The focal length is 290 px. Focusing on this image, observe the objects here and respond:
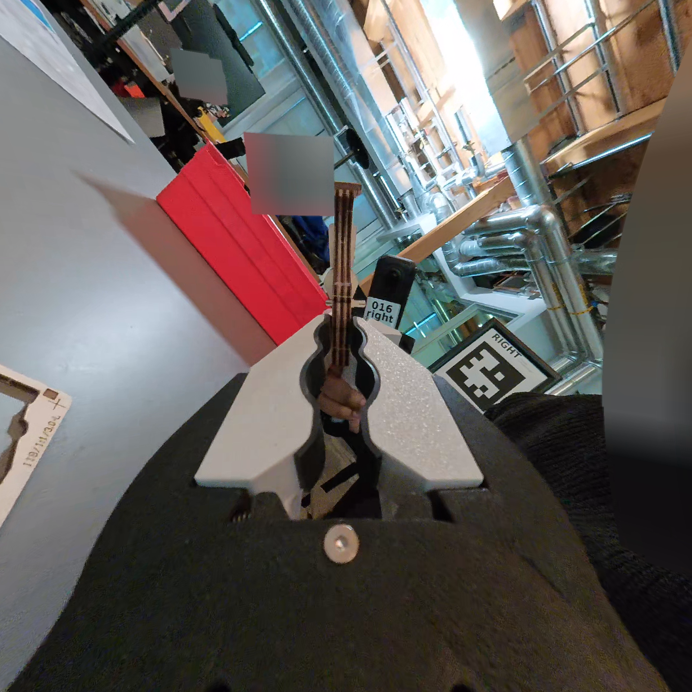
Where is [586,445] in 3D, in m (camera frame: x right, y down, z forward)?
(0.209, 0.086, 0.252)

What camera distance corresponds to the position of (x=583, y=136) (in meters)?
2.421

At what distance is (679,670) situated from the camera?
0.422 feet

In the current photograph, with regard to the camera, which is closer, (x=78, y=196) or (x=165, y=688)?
(x=165, y=688)

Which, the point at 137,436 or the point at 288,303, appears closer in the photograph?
the point at 137,436

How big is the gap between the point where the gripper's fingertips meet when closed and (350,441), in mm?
245

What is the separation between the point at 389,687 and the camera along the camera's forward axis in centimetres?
3.7

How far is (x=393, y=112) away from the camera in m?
4.142

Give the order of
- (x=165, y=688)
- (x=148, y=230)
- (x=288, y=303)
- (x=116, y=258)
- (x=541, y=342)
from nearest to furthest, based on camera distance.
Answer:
(x=165, y=688), (x=116, y=258), (x=148, y=230), (x=288, y=303), (x=541, y=342)

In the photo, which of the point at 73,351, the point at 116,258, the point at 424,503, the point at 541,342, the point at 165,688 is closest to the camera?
the point at 165,688

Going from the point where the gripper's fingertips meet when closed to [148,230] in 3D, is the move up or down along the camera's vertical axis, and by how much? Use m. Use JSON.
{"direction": "up", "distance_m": 0.107}

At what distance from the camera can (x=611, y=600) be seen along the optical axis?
0.158 m

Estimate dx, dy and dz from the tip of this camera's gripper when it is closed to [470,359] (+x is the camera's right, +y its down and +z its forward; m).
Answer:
(0.371, 0.054, 0.715)

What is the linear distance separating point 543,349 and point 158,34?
15.659 feet

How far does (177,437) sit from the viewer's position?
73mm

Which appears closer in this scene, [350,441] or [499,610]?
[499,610]

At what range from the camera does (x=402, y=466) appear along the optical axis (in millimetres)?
67

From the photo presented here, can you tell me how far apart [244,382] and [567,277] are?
302.1 cm

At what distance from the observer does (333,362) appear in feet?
0.501

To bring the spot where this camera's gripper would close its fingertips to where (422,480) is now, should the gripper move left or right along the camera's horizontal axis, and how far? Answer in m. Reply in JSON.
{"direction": "right", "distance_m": 0.017}

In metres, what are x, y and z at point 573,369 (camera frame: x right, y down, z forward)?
(2.243, 0.229, 2.865)

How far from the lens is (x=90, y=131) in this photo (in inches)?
13.12

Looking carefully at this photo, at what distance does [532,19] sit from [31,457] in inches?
154.76

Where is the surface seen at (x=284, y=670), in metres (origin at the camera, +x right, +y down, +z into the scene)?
(-0.008, 0.042, 0.038)

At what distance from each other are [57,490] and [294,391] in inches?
3.77

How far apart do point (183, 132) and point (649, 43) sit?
388.3 centimetres

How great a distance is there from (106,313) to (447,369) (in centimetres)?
83.8
